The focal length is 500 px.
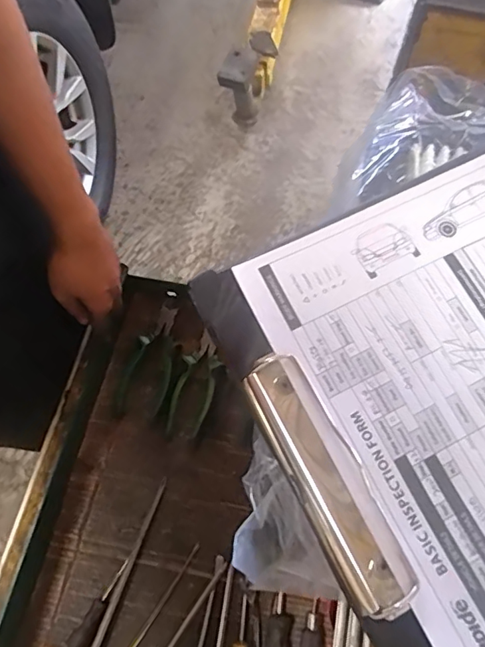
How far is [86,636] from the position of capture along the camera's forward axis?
559mm

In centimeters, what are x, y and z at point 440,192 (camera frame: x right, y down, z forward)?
(10.5, -6.9, 25.5)

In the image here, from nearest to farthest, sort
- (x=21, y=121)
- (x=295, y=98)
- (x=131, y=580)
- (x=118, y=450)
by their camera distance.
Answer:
(x=21, y=121) → (x=131, y=580) → (x=118, y=450) → (x=295, y=98)

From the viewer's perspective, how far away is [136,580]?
58.8cm

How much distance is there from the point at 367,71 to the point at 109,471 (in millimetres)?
1641

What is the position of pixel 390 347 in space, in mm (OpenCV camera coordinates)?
(70, 11, 228)

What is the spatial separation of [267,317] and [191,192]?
1.42 metres

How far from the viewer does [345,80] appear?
5.663 feet

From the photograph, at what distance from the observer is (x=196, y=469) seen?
2.078 feet

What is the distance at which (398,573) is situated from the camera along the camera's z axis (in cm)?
19.5

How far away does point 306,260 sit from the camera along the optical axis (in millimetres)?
247

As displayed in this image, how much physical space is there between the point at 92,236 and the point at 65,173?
0.223 ft

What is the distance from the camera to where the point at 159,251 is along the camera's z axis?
1.58 metres

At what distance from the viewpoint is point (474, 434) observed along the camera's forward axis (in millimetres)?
213

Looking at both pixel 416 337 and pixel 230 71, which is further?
pixel 230 71

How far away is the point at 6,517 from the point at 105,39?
51.11 inches

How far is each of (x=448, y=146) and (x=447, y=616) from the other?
234 millimetres

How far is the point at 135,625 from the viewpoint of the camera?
22.44 inches

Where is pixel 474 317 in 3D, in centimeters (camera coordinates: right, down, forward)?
(11.2, -0.3, 23.1)

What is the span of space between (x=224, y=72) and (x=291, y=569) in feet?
4.91

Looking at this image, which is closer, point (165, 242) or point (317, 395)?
point (317, 395)

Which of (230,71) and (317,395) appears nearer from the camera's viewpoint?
(317,395)

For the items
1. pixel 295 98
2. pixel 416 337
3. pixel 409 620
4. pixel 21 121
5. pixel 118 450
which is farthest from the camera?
pixel 295 98
